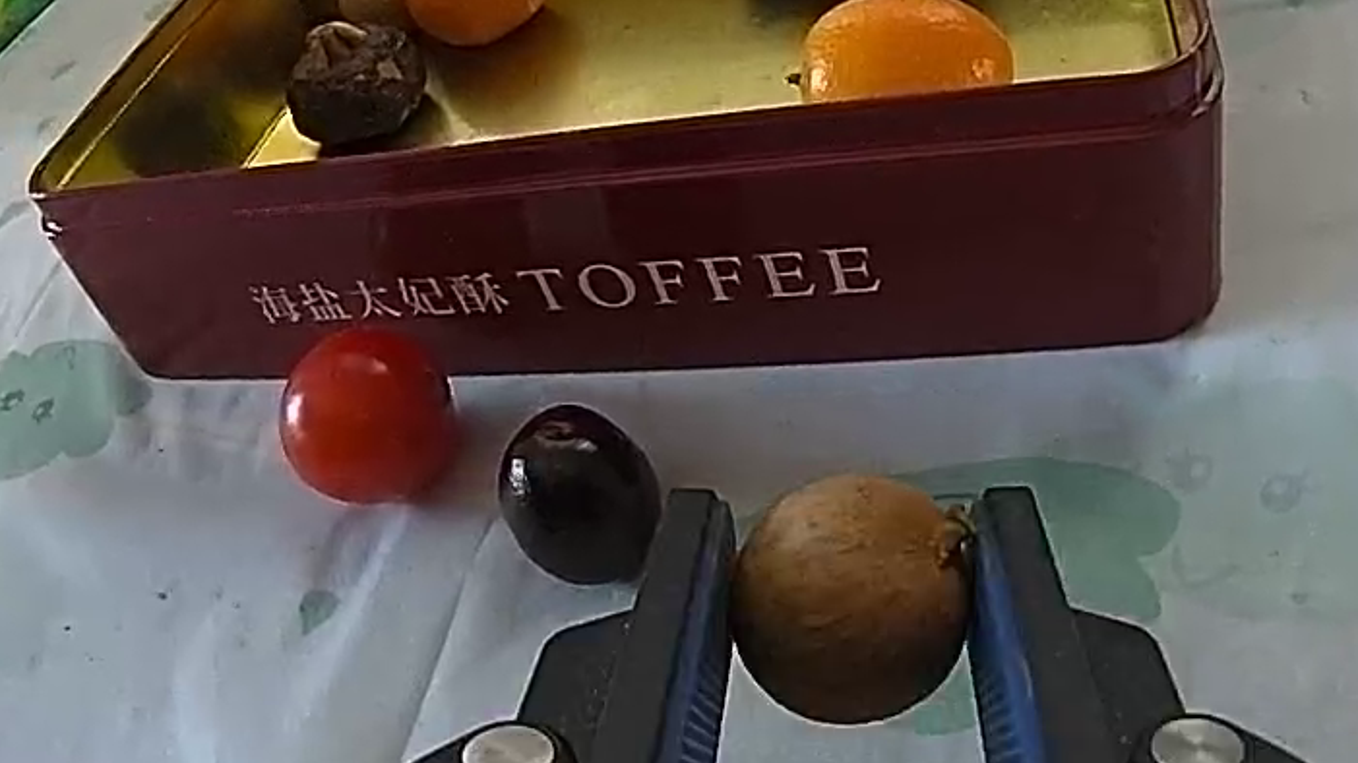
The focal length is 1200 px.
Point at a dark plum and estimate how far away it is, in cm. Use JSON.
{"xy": [578, 490], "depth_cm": 17.0}
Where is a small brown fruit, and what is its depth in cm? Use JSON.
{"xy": [853, 597], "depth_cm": 11.0}
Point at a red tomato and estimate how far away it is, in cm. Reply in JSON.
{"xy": [363, 417], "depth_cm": 18.6}
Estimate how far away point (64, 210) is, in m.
0.207
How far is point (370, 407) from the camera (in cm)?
18.6
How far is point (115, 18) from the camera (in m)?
0.422
